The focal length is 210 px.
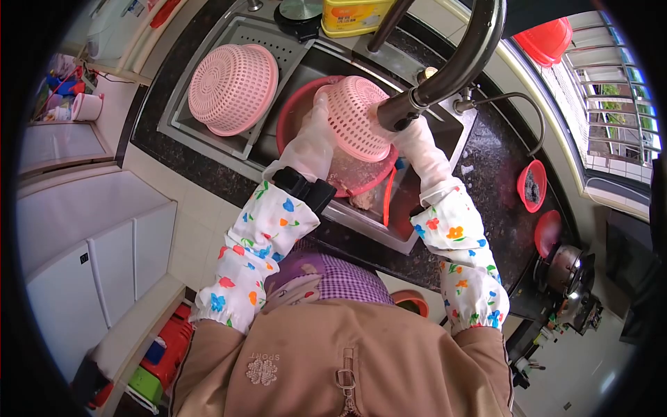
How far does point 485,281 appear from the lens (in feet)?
0.832

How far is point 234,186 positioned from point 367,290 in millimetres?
355

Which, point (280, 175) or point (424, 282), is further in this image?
point (424, 282)

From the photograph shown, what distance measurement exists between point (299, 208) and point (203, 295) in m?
0.180

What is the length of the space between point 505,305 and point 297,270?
0.398 m

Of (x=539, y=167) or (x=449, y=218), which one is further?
(x=539, y=167)

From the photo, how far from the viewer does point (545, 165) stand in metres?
0.462

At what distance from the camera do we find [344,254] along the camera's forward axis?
50.7cm

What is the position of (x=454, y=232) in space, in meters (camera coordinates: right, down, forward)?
(0.178, 0.041, 0.305)

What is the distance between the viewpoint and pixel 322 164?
0.338 meters

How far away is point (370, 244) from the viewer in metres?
0.505

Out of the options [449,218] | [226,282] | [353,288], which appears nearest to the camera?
[226,282]

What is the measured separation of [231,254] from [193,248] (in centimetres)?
138.2

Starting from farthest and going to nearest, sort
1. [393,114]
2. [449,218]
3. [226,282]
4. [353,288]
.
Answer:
[353,288]
[449,218]
[393,114]
[226,282]

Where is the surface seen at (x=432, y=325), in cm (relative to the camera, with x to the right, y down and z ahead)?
(11.9, 15.6, 23.1)

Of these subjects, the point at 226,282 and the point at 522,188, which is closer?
the point at 226,282

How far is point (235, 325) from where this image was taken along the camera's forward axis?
0.186 m

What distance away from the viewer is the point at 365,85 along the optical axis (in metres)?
0.379

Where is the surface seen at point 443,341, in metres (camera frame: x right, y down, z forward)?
(0.128, 0.169, 0.207)

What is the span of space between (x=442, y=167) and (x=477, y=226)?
0.117 metres

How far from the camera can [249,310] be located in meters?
0.210

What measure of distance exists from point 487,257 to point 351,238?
0.303 metres

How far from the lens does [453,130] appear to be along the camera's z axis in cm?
49.7
